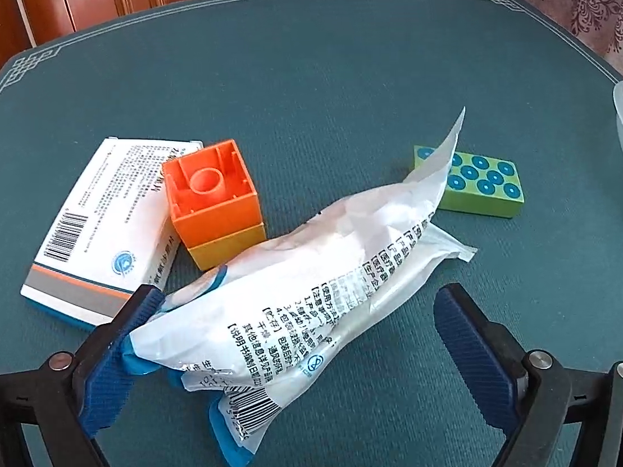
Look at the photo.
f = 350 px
> To move the white printed plastic packet at (x=300, y=277) onto the spot of the green studded brick at (x=480, y=182) by the shortest path, which way does it go in the image, left or right? Return JSON.
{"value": "right"}
> To keep the green studded brick at (x=480, y=182) in the shot while discarding one half, right or left, which half goes? Return JSON.
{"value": "left"}
> To centre the white medicine box at (x=104, y=227), which direction would be productive to pan, right or left? Return JSON.
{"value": "left"}
> A caption banner slides in from one edge of the photo. From which edge, bottom or top, must it come to cover the orange block at (x=213, y=196) before the white printed plastic packet at (x=300, y=277)? Return JSON.
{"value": "top"}
